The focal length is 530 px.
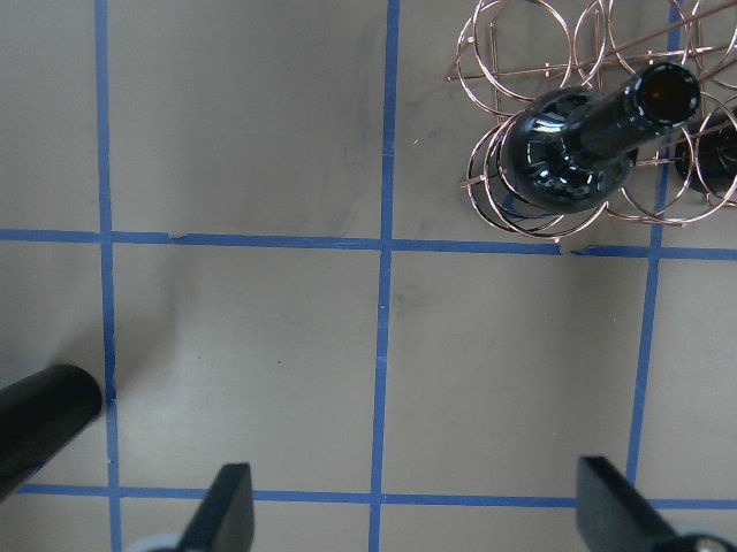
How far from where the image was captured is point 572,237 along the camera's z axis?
1.533 ft

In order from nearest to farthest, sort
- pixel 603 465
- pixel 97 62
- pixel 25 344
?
1. pixel 603 465
2. pixel 97 62
3. pixel 25 344

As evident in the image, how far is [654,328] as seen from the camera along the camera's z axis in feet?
1.570

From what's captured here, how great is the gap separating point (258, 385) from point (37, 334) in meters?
0.204

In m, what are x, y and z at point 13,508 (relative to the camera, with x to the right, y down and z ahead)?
(-0.343, 0.224, 0.499)

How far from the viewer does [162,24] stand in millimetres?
442

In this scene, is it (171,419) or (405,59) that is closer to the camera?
(405,59)

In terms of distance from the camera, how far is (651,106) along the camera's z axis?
20.7 centimetres

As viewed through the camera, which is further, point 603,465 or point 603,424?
point 603,424

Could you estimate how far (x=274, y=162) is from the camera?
18.02 inches

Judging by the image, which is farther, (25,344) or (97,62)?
(25,344)

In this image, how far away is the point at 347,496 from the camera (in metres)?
0.498

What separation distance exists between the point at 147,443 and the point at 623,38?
1.810 feet

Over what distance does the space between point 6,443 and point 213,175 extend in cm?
24.9

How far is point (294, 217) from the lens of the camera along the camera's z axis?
1.522 feet

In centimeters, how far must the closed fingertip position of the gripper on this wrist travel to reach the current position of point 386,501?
37.3

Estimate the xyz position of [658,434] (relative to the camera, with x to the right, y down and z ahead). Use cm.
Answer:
(26.2, 15.0, 49.2)

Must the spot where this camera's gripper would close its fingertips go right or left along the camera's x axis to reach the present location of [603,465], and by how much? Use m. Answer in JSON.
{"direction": "right", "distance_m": 0.048}

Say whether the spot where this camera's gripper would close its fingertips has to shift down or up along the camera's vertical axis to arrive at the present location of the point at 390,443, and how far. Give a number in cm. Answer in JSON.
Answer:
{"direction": "down", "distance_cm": 9.8}

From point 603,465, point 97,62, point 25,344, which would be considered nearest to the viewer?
point 603,465

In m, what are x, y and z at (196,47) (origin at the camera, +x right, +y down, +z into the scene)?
(-0.150, -0.188, 0.444)

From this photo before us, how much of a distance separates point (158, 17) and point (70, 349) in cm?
29.9

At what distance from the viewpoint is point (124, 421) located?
48.8cm

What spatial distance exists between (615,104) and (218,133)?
332 millimetres

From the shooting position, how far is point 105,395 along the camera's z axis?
48.4cm

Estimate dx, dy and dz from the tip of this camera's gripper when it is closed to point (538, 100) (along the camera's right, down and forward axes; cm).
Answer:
(8.2, -15.8, 14.4)

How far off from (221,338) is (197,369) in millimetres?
37
